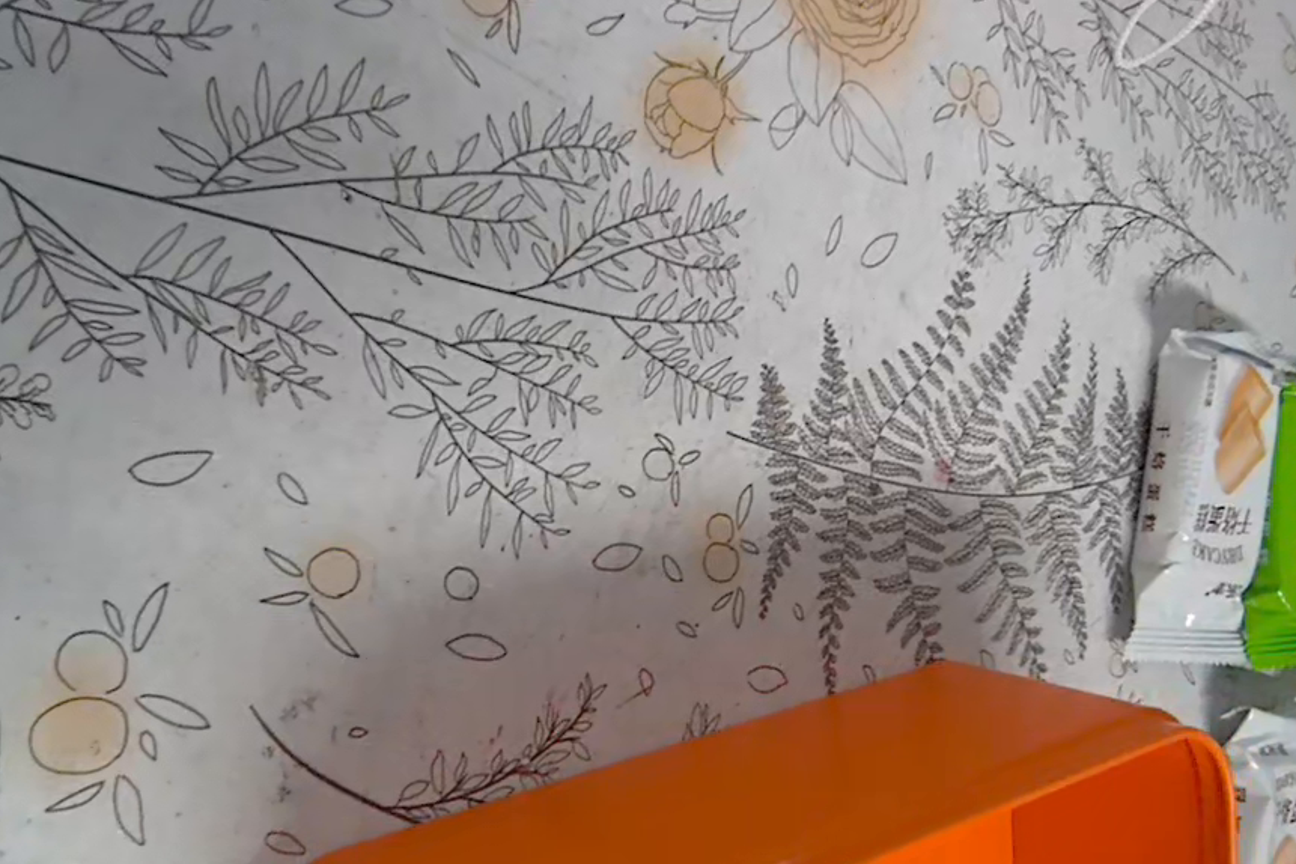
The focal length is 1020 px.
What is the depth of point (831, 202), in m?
0.219
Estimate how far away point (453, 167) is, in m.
0.175
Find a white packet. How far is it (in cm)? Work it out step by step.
Pixel: (1215, 393)
Edge pixels: (1182, 660), (1225, 335)
Span in pixels = √((1225 − 1182)² + (660 − 335)²) = 328 px
Real span ≈ 8.4 cm
Depth = focal length × real span / span in pixels = 1020 × 8.4 / 328 = 26.1 cm
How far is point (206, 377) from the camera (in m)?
0.156
